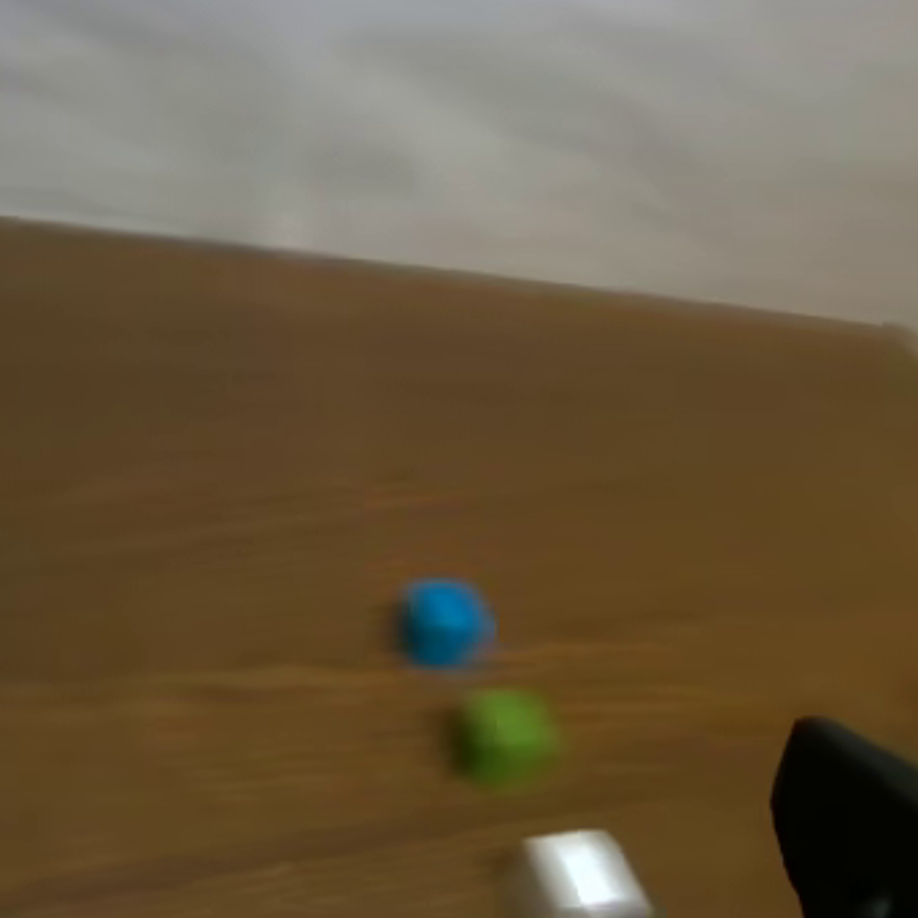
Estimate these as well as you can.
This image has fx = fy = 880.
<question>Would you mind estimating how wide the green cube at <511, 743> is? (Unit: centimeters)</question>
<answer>4 cm</answer>
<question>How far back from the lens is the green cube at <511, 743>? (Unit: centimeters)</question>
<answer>34 cm</answer>
